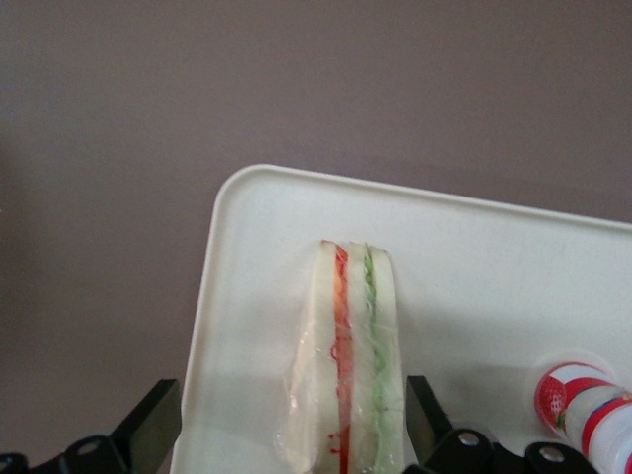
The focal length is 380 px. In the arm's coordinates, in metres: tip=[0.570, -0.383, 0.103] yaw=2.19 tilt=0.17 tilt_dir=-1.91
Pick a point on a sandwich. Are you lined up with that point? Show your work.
Sandwich: pixel (351, 365)
Where the gripper would land: (303, 338)
Error right in the image ≈ 0.025 m
Error up in the image ≈ -0.011 m
Image right, in the arm's axes = (cos(yaw), sin(yaw)) = (cos(2.19), sin(2.19)) = (-0.580, 0.814)
Image up, in the arm's axes = (-sin(yaw), cos(yaw)) = (-0.814, -0.580)
Move = error right * image right + error up * image up = 0.025 * (-0.580, 0.814) + (-0.011) * (-0.814, -0.580) = (-0.006, 0.027) m
New position = tip + move = (0.570, -0.383) + (-0.006, 0.027) = (0.564, -0.356) m
Distance to move = sqrt((-0.006)^2 + 0.027^2) = 0.028 m
Lined up (within 0.02 m)? 0.028 >= 0.02, so no
